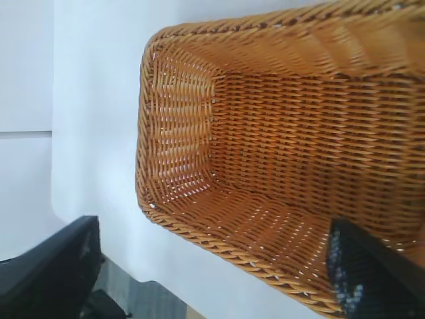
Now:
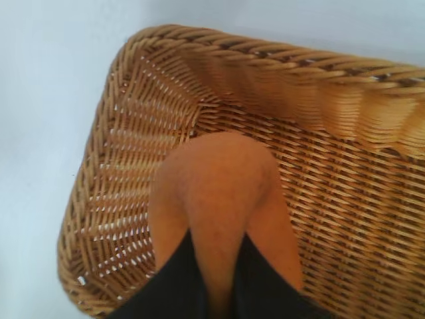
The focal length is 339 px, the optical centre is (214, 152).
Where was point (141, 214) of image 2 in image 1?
[188, 164]
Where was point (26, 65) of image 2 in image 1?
[114, 84]
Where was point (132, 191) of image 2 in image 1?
[177, 149]
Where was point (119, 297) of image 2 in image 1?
[174, 213]
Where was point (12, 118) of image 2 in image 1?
[114, 123]
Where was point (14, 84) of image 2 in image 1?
[111, 99]
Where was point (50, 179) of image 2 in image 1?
hidden
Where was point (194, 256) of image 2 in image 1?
on the gripper
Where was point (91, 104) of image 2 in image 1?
hidden
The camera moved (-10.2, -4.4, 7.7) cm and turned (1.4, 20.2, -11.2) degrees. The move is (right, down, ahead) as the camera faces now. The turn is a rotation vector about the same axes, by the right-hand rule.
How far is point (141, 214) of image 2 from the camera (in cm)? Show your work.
Same point in image 1: (188, 164)
Lens distortion: small
Corrected for the turn = (188, 164) rotated by (-1.4, -20.2, 11.2) degrees = (57, 156)
Parallax in x = 57 - 141 = -84 px
Pixels from centre = 57 - 214 = -157 px
Depth = (focal length × move right - pixels from centre × move ahead) / parallax = (339 × (-10.2) - (-157) × 7.7) / (-84) = (-3457.8 - (-1208.9)) / (-84) = -2248.9 / (-84) = 26.8 cm
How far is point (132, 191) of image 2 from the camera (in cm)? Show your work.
Same point in image 1: (177, 149)
Lens distortion: small
Corrected for the turn = (177, 149) rotated by (-1.4, -20.2, 11.2) degrees = (47, 137)
Parallax in x = 47 - 132 = -85 px
Pixels from centre = 47 - 214 = -167 px
Depth = (focal length × move right - pixels from centre × move ahead) / parallax = (339 × (-10.2) - (-167) × 7.7) / (-85) = (-3457.8 - (-1285.9)) / (-85) = -2171.9 / (-85) = 25.6 cm
